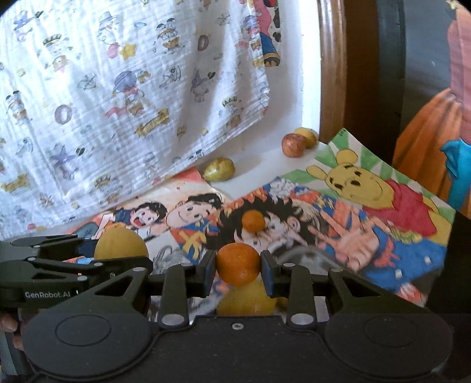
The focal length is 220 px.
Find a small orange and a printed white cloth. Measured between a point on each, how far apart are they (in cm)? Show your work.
Small orange: at (238, 259), depth ≈ 13.5 cm
Printed white cloth: at (117, 88), depth ≈ 29.5 cm
Offset in the image plane ≈ 30.6 cm
Depth offset = 29.5 - 13.5 = 16.0 cm
Straight-line distance = sqrt(offset in the image plane^2 + depth offset^2) = sqrt(30.6^2 + 16.0^2) = 34.5 cm
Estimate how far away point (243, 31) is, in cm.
36.2
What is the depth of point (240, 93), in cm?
43.4
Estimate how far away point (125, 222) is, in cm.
39.7
